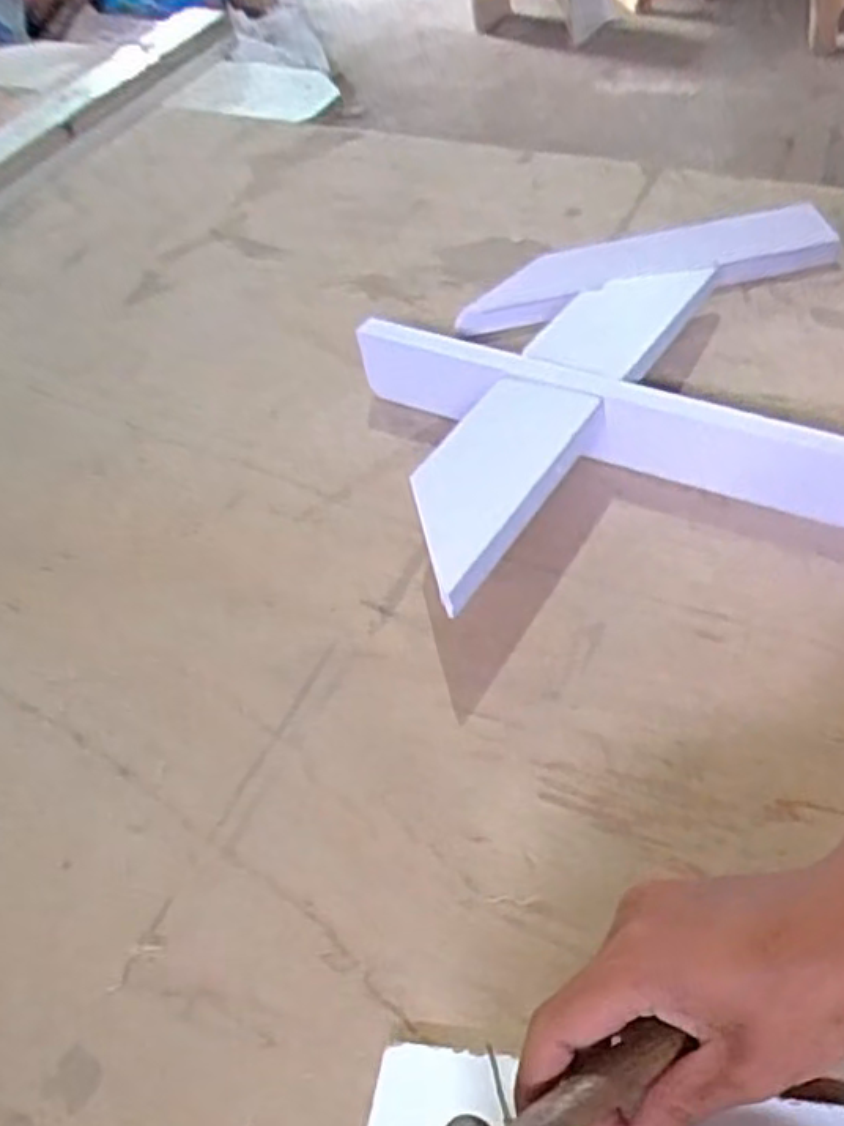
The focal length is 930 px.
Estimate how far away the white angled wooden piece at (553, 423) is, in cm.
58.4
